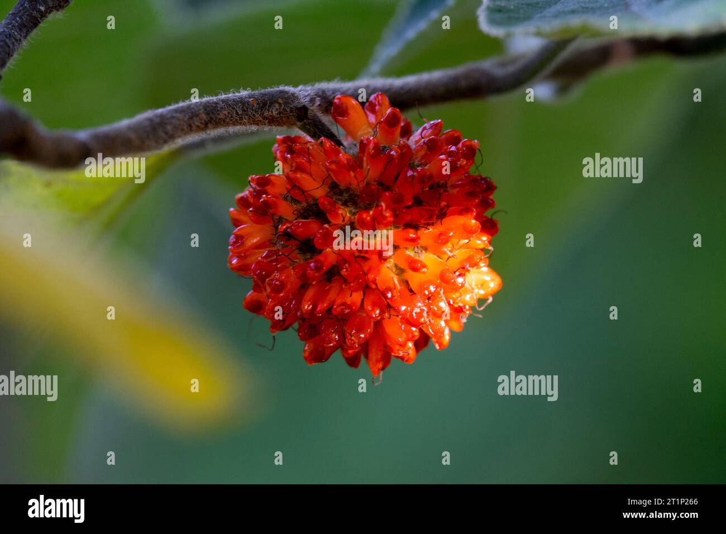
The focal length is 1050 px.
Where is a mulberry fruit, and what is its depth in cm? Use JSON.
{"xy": [367, 237], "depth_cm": 10.5}
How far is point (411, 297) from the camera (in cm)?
10.7
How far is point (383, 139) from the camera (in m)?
0.108
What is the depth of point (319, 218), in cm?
10.9
